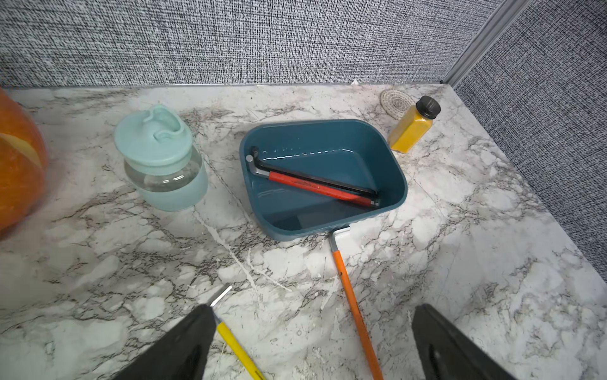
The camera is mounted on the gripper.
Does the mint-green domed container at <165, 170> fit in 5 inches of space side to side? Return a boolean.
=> true
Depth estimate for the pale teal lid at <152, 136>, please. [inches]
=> That's 8.2 inches.
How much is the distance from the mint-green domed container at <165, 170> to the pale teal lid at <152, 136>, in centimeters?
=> Straight line: 3.3 centimeters.
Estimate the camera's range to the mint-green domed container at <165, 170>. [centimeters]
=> Maybe 21.9 centimeters.
